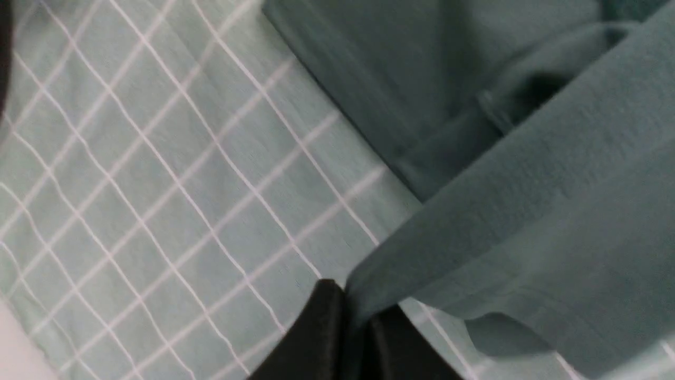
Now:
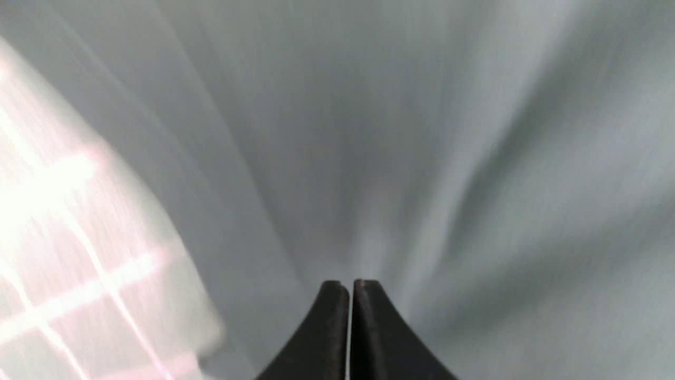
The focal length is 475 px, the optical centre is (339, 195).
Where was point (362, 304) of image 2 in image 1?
on the gripper
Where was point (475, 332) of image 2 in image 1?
[576, 308]
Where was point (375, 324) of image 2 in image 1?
on the gripper
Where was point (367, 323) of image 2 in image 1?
on the gripper
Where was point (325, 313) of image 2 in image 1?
on the gripper
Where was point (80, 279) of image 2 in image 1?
hidden
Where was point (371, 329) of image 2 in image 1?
on the gripper
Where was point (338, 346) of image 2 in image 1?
on the gripper
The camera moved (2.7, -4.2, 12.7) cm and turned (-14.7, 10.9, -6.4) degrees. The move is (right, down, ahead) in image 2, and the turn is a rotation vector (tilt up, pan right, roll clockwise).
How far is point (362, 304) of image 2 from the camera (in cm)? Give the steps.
In image 1: it moves with the camera, so can't triangulate
Estimated depth ≈ 10.0 cm
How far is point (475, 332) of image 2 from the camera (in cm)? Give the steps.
In image 1: (576, 308)
Lens distortion: small
Corrected for the turn = (576, 308) rotated by (14.7, -10.9, 6.4) degrees = (460, 199)
Shift in y = 199 − 332 = -133 px
Pixels from centre = 199 − 195 = 4 px
Depth = (focal length × move down − pixels from centre × move ahead) ÷ shift = (475 × (-4.2) − 4 × 12.7) ÷ (-133) = (-1995 − 50.8) ÷ (-133) = -2045.8 ÷ (-133) = 15.4 cm
